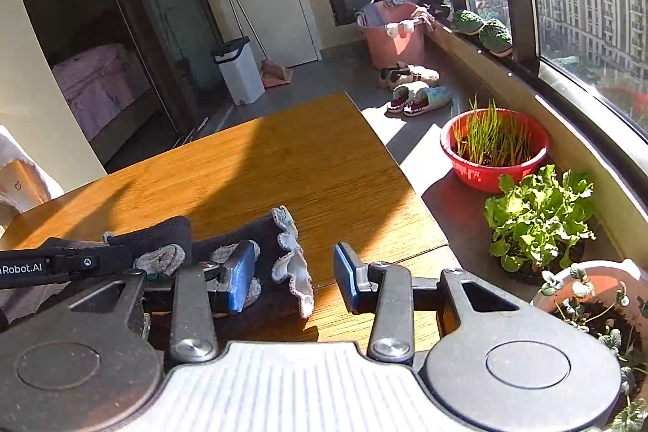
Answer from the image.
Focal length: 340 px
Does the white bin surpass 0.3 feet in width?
yes
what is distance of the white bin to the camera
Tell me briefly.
Estimated at 6.4 feet.
